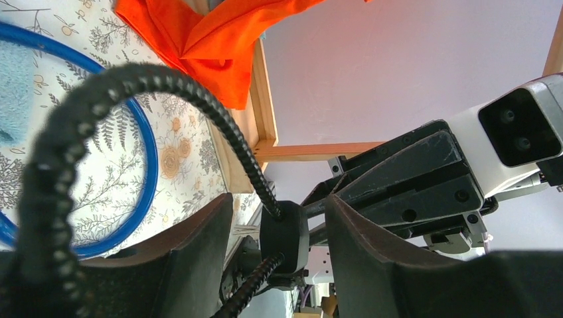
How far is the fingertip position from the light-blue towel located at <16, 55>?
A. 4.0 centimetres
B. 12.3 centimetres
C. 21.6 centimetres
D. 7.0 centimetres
C. 21.6 centimetres
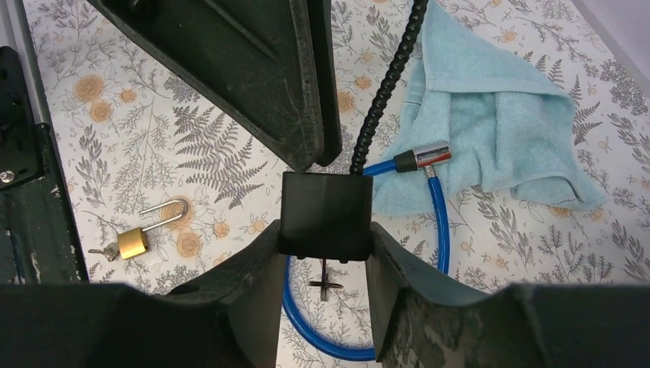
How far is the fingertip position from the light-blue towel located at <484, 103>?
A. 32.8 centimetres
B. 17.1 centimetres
A. 32.8 centimetres
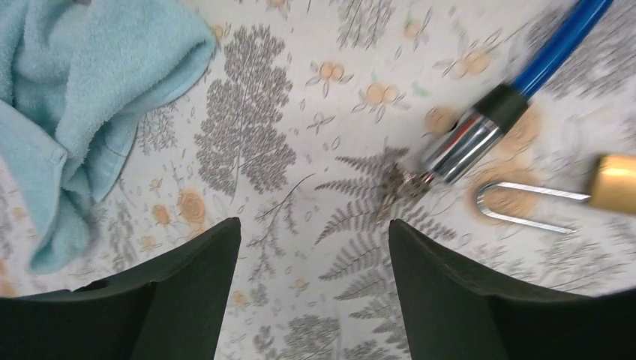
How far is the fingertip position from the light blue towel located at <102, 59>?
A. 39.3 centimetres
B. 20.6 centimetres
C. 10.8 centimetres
B. 20.6 centimetres
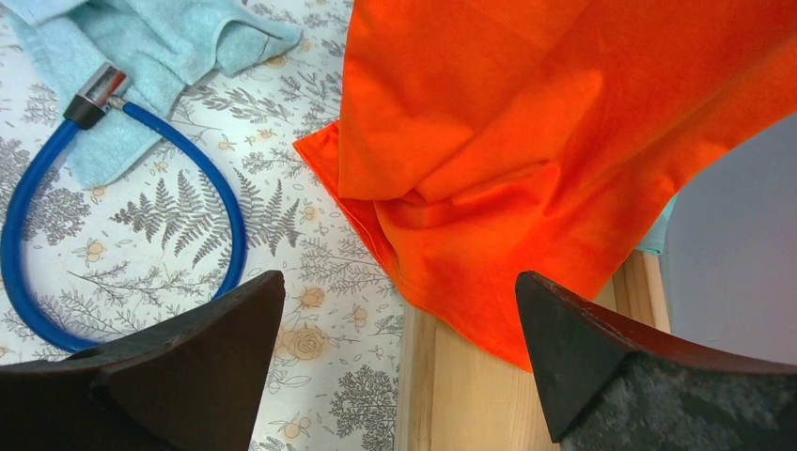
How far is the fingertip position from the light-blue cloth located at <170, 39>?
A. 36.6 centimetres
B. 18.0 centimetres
A. 36.6 centimetres
